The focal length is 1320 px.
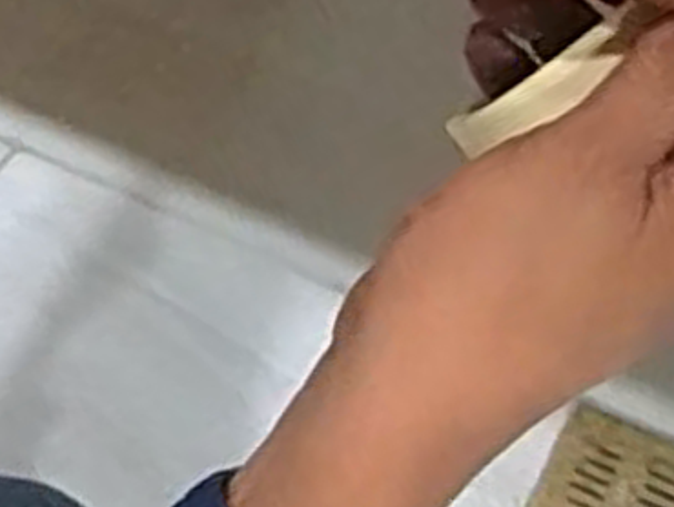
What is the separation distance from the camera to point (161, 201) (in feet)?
3.213

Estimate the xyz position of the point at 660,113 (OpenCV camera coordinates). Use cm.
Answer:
(6.7, -2.9, 28.3)

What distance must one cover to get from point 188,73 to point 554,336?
845 mm

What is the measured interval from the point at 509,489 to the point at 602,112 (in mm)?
601

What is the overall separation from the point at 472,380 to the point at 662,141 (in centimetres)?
6.4

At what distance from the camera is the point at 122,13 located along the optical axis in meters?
1.131

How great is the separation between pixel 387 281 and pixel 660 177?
0.062 m

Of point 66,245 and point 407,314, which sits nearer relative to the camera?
point 407,314

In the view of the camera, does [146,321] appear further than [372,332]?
Yes

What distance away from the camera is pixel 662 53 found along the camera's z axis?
28.5 centimetres

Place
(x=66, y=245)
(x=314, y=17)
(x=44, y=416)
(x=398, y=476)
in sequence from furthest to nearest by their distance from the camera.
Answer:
1. (x=314, y=17)
2. (x=66, y=245)
3. (x=44, y=416)
4. (x=398, y=476)

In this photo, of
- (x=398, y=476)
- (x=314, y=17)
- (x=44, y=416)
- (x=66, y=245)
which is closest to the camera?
(x=398, y=476)

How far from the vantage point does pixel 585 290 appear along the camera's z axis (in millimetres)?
277

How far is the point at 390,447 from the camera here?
287mm

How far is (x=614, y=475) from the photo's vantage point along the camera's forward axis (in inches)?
34.10

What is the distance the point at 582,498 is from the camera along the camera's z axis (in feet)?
2.807

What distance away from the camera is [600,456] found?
87.6 centimetres

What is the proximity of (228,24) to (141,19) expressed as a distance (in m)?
0.084

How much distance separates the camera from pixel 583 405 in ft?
2.935

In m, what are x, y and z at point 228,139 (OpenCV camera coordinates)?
(-0.085, -0.089, 1.043)

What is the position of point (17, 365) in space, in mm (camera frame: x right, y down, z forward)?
(-220, 77, 894)

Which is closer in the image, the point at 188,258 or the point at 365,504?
the point at 365,504
